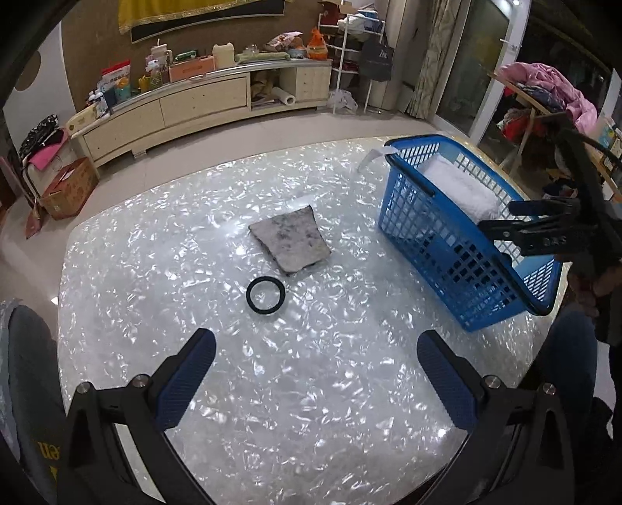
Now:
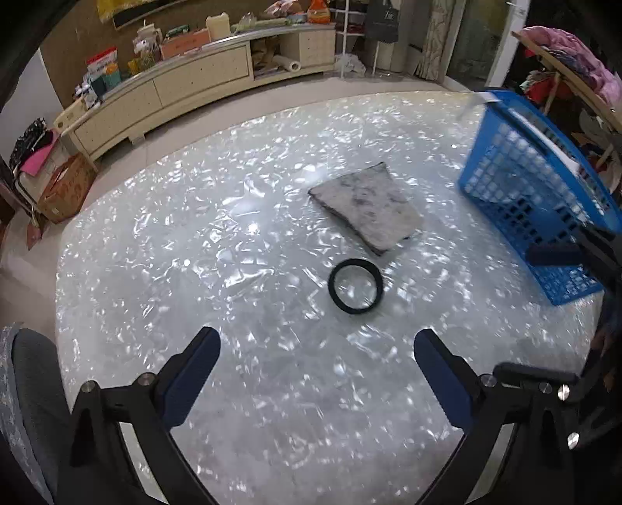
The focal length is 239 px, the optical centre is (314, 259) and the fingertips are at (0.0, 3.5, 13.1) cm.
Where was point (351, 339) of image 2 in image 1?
[256, 331]
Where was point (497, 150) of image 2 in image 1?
[398, 194]
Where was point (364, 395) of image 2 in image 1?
[260, 371]
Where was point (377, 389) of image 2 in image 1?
[270, 368]
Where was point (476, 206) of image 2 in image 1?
[391, 241]
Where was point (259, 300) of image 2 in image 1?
[202, 298]
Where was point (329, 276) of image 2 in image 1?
[248, 287]
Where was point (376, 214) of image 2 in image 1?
[291, 246]
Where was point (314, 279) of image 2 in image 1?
[239, 288]
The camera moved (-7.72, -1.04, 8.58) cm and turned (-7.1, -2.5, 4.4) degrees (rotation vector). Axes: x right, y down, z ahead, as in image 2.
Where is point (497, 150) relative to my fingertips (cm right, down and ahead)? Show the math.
In image 1: (398, 194)
Lens distortion: too large to triangulate
Depth by eye ≈ 16.8 cm
Right of the camera ≈ 18.4 cm
Down from the camera ≈ -11.0 cm
Offset = (right, down, depth) − fingertips = (18.4, -11.0, 16.8) − (0.0, 3.5, 13.1) = (18.4, -14.5, 3.7) cm
Is that point where the fingertips would close? no
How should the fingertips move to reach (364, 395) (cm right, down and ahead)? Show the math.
In image 1: (260, 371)
Lens distortion: too large to triangulate
Depth by eye ≈ 15.9 cm
Right of the camera ≈ 3.8 cm
Down from the camera ≈ 10.4 cm
Offset = (right, down, depth) − fingertips = (3.8, 10.4, 15.9) − (0.0, 3.5, 13.1) = (3.8, 6.9, 2.8) cm
Is that point where the fingertips would close? no
